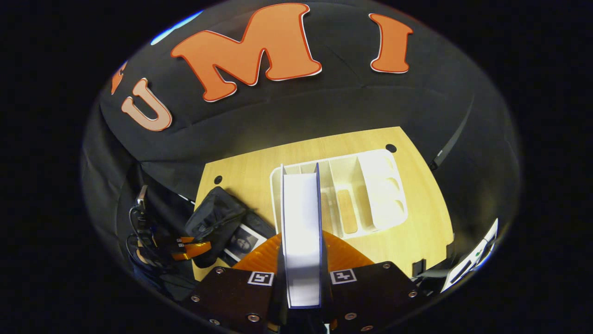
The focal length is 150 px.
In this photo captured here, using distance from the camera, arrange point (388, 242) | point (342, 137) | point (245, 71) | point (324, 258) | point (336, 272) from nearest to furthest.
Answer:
point (336, 272) < point (324, 258) < point (245, 71) < point (388, 242) < point (342, 137)

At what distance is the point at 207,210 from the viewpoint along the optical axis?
1.530 ft

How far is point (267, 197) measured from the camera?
55.7cm

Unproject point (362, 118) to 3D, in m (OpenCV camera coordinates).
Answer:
(0.270, -0.246, 0.545)

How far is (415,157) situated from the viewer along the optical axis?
0.51 metres

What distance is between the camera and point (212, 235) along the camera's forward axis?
367mm

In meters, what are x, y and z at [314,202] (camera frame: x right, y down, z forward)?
(0.016, 0.033, 0.136)

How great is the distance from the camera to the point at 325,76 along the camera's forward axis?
34.3cm

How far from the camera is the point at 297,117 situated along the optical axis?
0.51 m

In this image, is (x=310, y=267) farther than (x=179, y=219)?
No

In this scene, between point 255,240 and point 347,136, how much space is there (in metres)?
0.62

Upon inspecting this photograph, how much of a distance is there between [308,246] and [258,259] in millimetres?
48

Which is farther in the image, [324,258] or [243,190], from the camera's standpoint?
[243,190]

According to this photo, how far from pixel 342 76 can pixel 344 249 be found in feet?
1.53

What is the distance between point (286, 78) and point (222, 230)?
0.55m

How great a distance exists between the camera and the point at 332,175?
1.462 feet

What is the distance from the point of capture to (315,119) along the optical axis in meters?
0.54

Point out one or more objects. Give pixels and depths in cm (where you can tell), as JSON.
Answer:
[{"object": "bookshelf", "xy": [361, 194]}, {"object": "schoolbag", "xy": [215, 215], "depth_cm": 45.8}]
